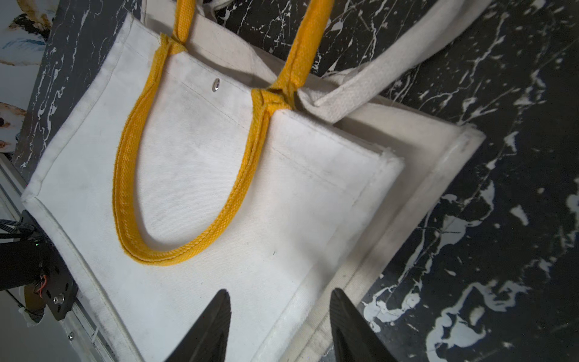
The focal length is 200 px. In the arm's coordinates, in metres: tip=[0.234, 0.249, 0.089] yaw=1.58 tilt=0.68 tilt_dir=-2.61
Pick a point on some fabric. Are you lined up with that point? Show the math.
Fabric: pixel (326, 107)
Going straight down, the gripper lands at: (304, 275)
Offset right in the picture ≈ 0.018 m
Offset up in the picture ≈ 0.097 m
Picture right, in the arm's axes = (cos(yaw), sin(yaw)) = (cos(1.58), sin(1.58)) = (-0.009, 1.000)
Picture up, in the arm's axes = (-sin(yaw), cos(yaw)) = (-1.000, -0.009)
Move = offset right × picture right + offset up × picture up = 0.018 × (-0.009, 1.000) + 0.097 × (-1.000, -0.009) = (-0.097, 0.017) m
Target = tip + move = (0.234, 0.249) + (-0.097, 0.017) = (0.137, 0.266) m
Length of the move = √((-0.097)² + 0.017²) = 0.098 m
Lined up (within 0.02 m)? 0.098 ≥ 0.02, so no
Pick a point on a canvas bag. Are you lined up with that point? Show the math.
Canvas bag: pixel (324, 179)
Going straight down, the gripper lands at: (304, 275)
Offset right in the picture ≈ 0.016 m
Offset up in the picture ≈ 0.056 m
Picture right, in the arm's axes = (cos(yaw), sin(yaw)) = (cos(1.58), sin(1.58)) = (-0.009, 1.000)
Picture up, in the arm's axes = (-sin(yaw), cos(yaw)) = (-1.000, -0.009)
Move = offset right × picture right + offset up × picture up = 0.016 × (-0.009, 1.000) + 0.056 × (-1.000, -0.009) = (-0.056, 0.015) m
Target = tip + move = (0.234, 0.249) + (-0.056, 0.015) = (0.178, 0.264) m
Length of the move = √((-0.056)² + 0.015²) = 0.058 m
Lined up (within 0.02 m)? 0.058 ≥ 0.02, so no
